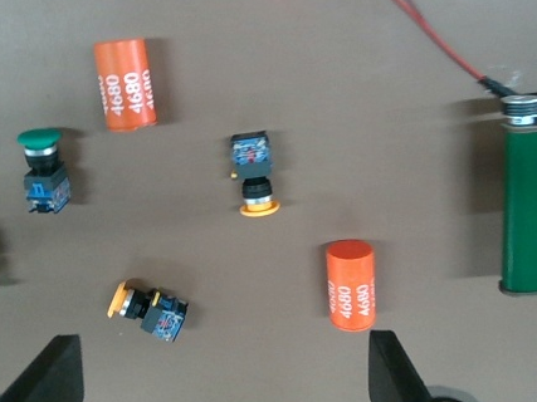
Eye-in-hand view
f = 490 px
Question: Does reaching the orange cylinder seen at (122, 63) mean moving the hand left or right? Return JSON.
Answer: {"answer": "left"}

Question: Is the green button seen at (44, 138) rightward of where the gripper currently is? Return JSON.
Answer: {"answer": false}

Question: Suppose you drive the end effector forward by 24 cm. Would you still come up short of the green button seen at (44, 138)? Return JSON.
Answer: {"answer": true}

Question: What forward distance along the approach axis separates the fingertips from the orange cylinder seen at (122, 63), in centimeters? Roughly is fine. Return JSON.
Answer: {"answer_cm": 27}

